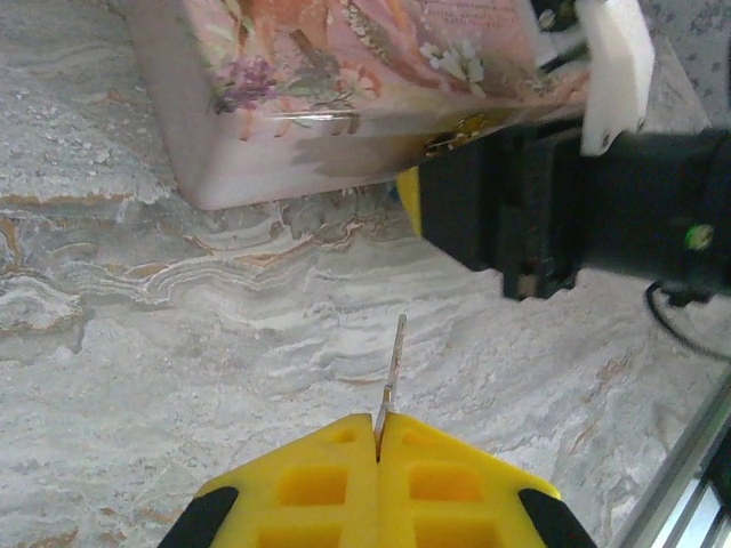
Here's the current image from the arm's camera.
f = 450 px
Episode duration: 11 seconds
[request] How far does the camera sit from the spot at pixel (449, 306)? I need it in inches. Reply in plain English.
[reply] That's 10.9 in.
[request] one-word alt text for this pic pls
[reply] Robotics
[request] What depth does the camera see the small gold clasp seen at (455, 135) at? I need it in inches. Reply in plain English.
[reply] Roughly 8.6 in.
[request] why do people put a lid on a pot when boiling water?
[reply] A lid traps heat so the water boils faster.
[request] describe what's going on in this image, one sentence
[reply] A yellow-fingered gripper holds a thin metal piece over a marbled surface while another robot arm reaches toward a pink floral box.
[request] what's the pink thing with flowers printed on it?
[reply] A decorated box
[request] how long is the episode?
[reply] The episode is 11 seconds long.
